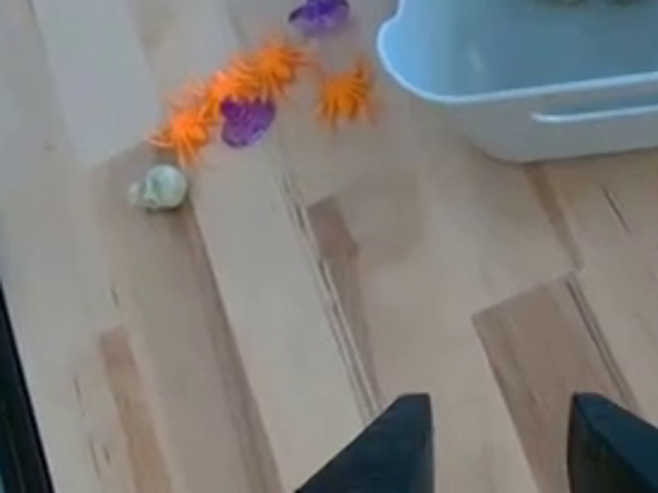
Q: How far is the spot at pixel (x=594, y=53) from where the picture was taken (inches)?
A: 10.6
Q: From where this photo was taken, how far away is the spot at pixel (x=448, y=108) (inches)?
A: 8.2
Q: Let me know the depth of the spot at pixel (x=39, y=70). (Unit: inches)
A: 14.3
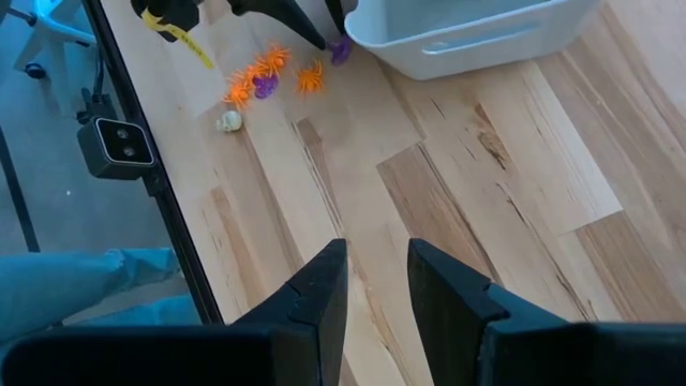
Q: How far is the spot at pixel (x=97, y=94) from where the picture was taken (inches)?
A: 12.5
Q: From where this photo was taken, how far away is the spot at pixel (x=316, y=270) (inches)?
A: 3.2
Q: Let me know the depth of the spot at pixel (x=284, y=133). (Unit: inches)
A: 11.6
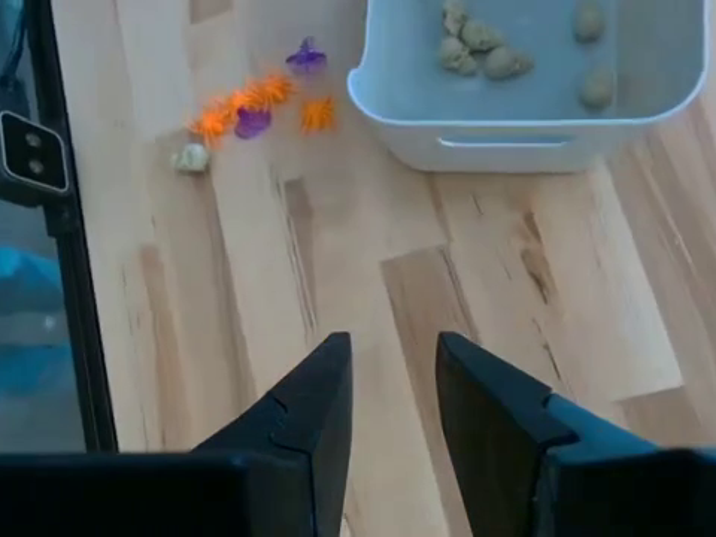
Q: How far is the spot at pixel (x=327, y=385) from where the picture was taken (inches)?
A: 3.0
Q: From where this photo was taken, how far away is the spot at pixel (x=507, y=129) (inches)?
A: 7.8
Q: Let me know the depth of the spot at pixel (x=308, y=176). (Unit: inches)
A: 11.4
